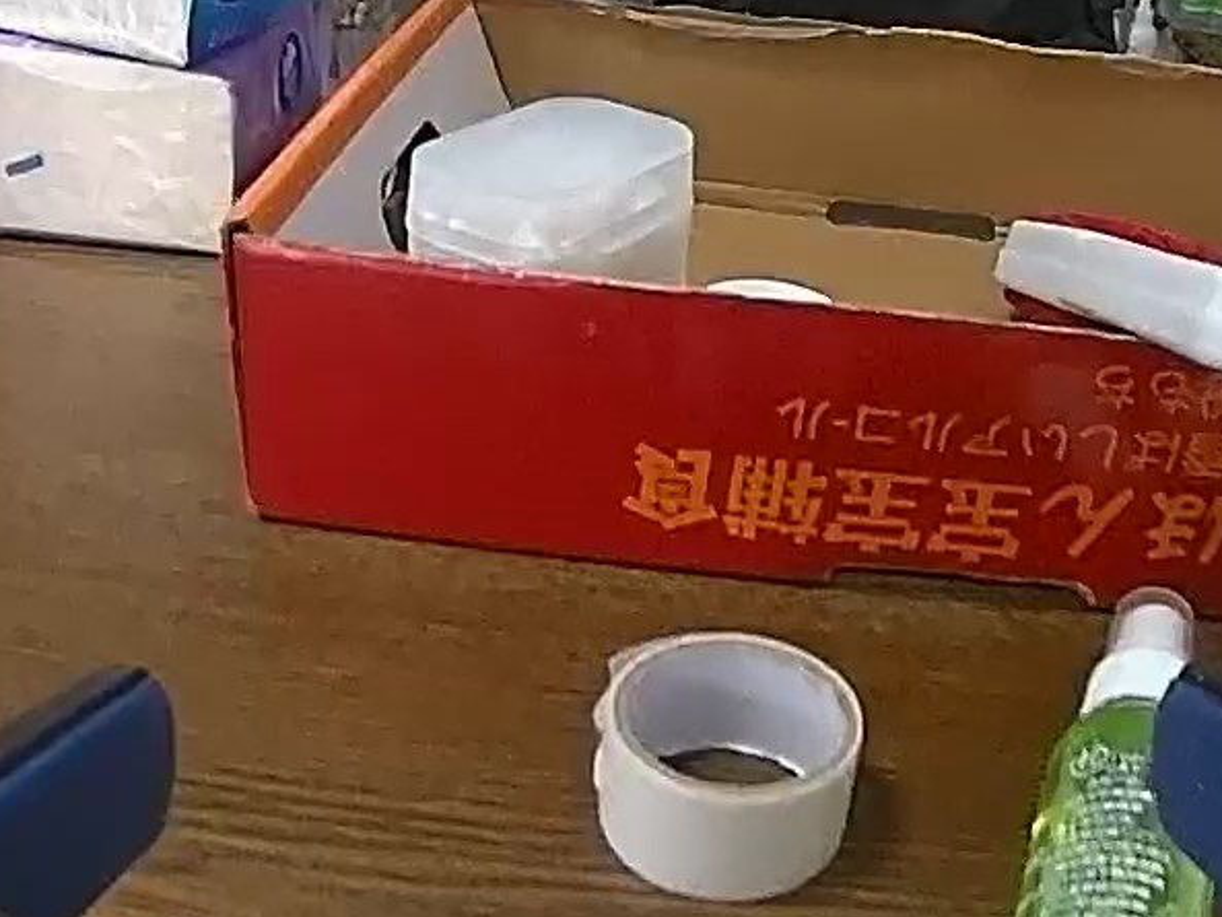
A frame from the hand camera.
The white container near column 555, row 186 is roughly 6.3cm across.
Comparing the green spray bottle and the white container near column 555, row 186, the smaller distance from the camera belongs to the green spray bottle.
